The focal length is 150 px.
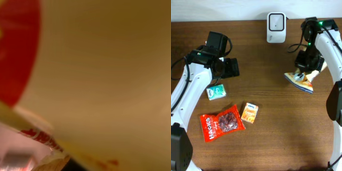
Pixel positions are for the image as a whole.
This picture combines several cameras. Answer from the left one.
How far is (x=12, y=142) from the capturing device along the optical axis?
26.6 centimetres

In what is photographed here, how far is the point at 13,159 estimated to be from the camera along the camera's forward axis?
0.959ft

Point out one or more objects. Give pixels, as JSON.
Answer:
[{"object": "packet", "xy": [110, 71]}]

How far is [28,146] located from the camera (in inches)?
10.54

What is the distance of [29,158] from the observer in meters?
0.287

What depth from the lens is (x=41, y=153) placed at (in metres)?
0.275
